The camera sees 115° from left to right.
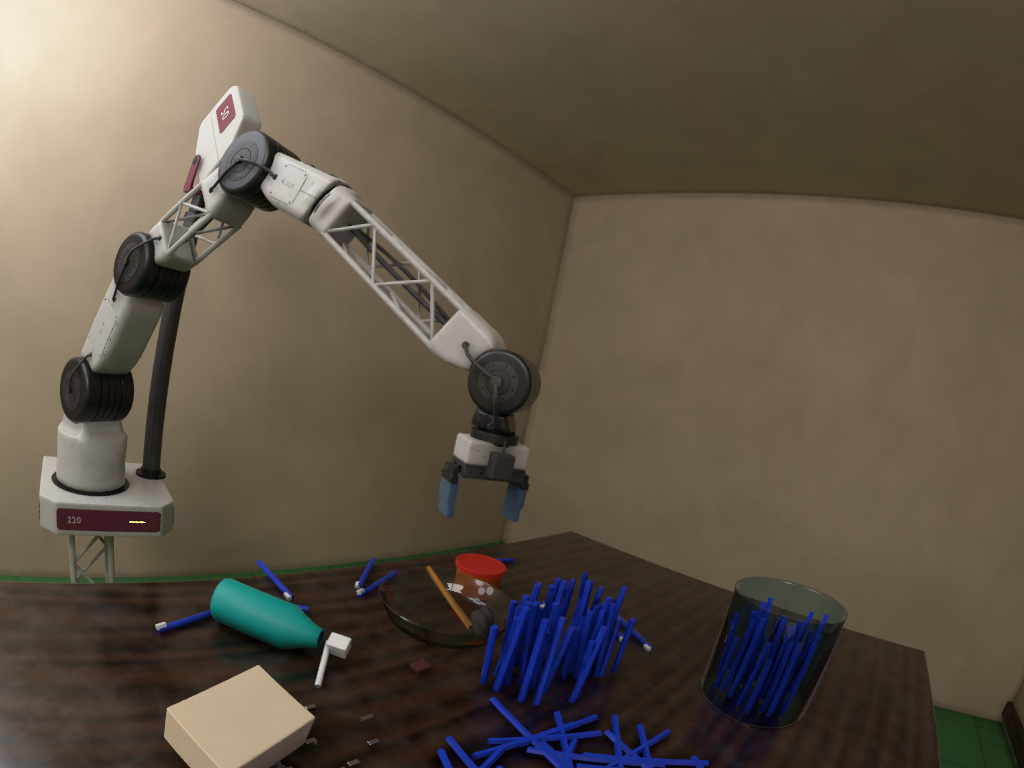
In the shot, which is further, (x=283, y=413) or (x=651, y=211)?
(x=651, y=211)

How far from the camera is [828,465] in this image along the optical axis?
2.178 metres

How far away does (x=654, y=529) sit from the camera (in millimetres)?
2749

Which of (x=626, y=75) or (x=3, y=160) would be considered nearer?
(x=3, y=160)

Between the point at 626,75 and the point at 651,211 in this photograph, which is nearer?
the point at 626,75

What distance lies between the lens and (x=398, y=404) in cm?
259.7

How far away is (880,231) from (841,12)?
1.417 m

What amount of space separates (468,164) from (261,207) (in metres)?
1.997

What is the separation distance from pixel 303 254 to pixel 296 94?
725mm

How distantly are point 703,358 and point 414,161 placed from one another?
1.857 meters

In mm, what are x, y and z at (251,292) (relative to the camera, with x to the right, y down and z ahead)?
(-1077, -378, 1909)

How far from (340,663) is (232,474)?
1695 mm

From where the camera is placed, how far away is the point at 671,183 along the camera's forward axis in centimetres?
276.7

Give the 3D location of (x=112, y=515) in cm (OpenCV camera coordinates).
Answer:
(-89.1, 29.3, 87.4)

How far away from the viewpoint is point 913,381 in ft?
6.348

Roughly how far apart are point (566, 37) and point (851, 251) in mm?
1762

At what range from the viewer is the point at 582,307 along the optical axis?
10.664ft

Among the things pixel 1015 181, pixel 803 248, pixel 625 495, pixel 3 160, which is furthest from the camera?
pixel 625 495

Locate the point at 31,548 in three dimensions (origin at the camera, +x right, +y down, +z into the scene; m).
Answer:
(-1.859, 0.636, 1.285)

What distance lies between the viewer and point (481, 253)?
2.844 m

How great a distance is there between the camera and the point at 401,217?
7.869ft

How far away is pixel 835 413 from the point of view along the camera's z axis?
2.186m

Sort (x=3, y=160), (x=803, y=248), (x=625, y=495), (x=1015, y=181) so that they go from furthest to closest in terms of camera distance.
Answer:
(x=625, y=495)
(x=803, y=248)
(x=1015, y=181)
(x=3, y=160)
